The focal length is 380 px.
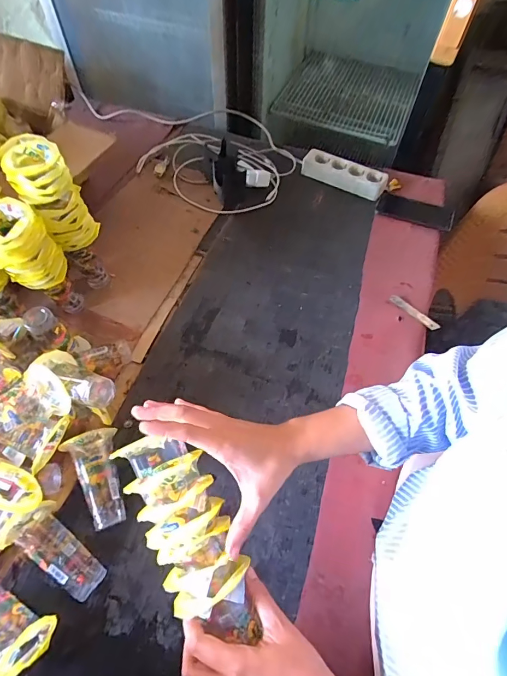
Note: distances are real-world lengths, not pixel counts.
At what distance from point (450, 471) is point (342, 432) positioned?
0.11 meters

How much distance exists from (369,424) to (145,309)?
1.552 feet

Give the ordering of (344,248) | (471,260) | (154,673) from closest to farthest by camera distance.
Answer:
(154,673) → (344,248) → (471,260)

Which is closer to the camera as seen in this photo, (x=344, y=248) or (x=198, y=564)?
(x=198, y=564)

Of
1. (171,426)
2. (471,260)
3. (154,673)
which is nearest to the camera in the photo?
(171,426)

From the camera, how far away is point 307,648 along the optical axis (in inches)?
12.14

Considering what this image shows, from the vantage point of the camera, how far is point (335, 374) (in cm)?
64.7

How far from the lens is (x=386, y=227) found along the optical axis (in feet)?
2.72

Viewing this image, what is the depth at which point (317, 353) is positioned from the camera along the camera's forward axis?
26.14 inches

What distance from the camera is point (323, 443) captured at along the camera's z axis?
1.200 feet

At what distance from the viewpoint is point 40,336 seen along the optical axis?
0.55 m

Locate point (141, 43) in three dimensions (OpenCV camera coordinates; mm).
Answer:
(-301, -791, 1025)

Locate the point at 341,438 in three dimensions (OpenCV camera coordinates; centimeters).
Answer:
(8.5, 9.7, 36.9)

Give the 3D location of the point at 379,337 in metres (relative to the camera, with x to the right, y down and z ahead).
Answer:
(0.228, 0.000, 0.691)

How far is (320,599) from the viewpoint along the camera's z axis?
1.544 ft

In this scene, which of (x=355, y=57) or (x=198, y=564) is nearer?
(x=198, y=564)

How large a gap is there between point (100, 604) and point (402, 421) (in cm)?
41.9

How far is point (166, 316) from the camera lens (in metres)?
0.69

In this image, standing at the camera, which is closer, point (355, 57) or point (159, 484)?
point (159, 484)

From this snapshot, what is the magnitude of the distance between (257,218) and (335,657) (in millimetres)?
769

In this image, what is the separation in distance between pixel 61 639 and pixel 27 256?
46.6cm

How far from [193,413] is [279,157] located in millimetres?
795

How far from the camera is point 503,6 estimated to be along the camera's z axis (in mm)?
1193
